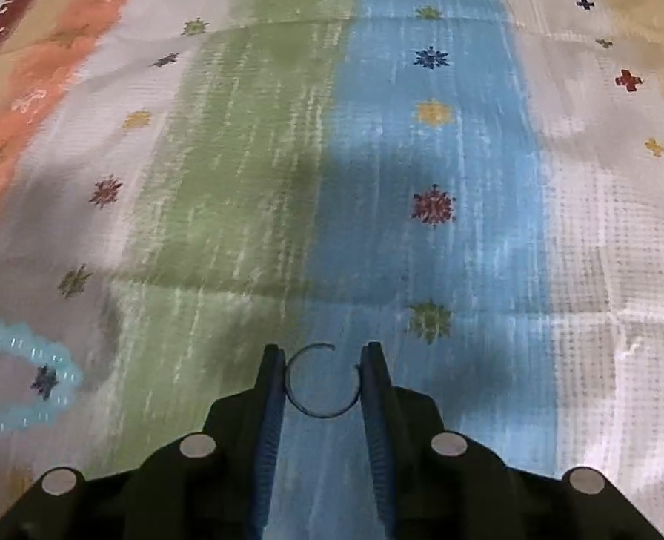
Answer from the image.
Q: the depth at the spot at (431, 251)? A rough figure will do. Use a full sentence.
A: The estimated depth of the spot at (431, 251) from the camera is 22 centimetres.
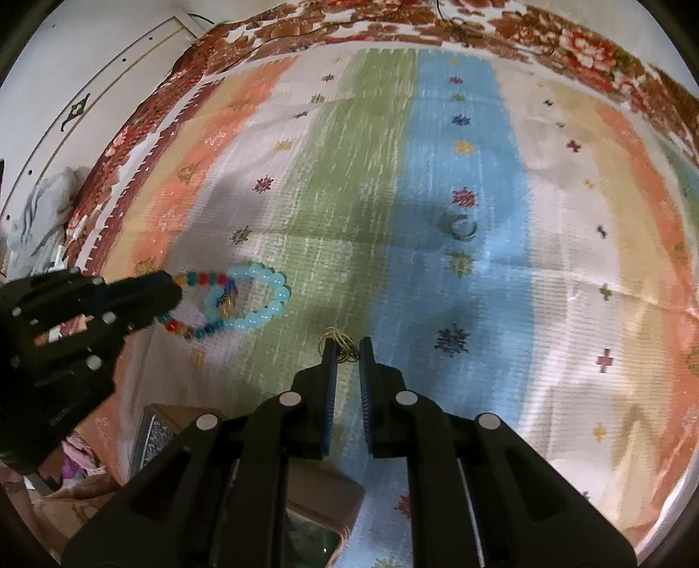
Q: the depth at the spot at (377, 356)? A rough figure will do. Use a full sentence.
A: The estimated depth of the spot at (377, 356) from the camera is 17 centimetres.
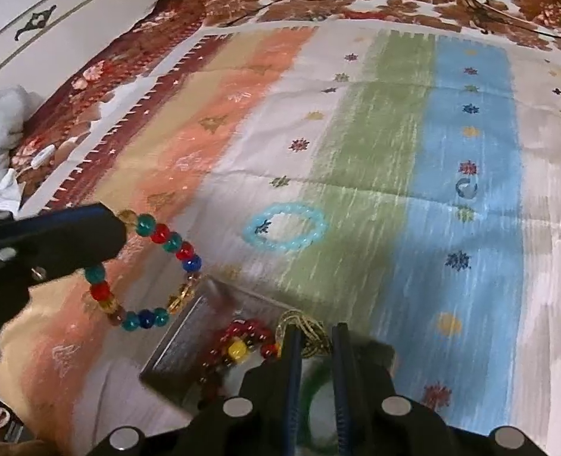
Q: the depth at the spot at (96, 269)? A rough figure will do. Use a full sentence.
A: The estimated depth of the spot at (96, 269) from the camera is 14 centimetres.
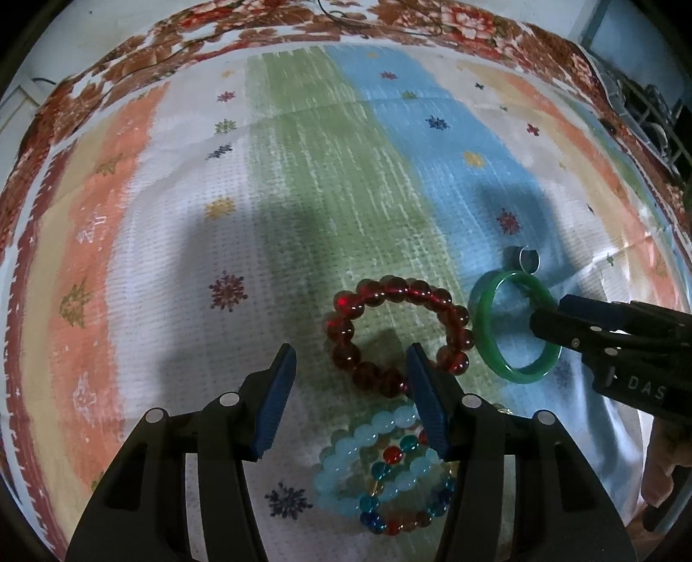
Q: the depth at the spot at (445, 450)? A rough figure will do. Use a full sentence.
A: The estimated depth of the spot at (445, 450) from the camera is 6 centimetres.
